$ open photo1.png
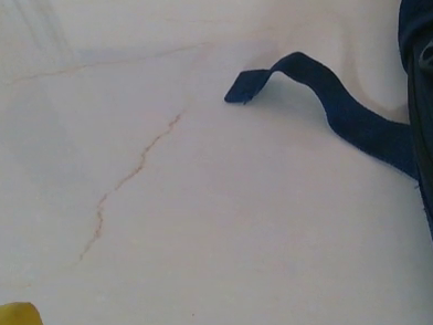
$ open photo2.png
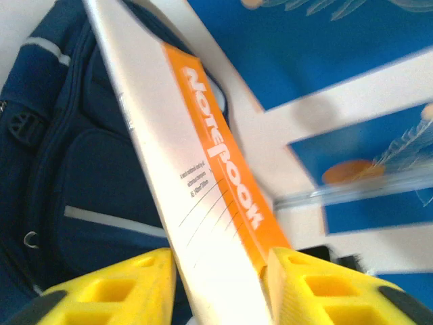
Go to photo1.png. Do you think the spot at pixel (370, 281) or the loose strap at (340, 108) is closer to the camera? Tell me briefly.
The spot at pixel (370, 281), it seems.

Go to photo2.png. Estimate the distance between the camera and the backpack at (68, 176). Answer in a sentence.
The camera is 0.250 meters from the backpack at (68, 176).

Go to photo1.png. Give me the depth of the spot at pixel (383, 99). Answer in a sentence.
It's about 0.229 meters away.

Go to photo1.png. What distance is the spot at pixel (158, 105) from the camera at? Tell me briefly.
Somewhere near 0.256 meters.

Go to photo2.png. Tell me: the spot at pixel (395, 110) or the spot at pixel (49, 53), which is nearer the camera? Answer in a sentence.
That would be the spot at pixel (49, 53).

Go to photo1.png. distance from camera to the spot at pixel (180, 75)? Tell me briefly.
0.272 meters.

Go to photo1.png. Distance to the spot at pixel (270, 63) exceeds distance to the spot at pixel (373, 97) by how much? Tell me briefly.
Approximately 0.035 meters.

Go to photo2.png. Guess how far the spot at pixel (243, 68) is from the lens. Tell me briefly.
Roughly 0.499 meters.

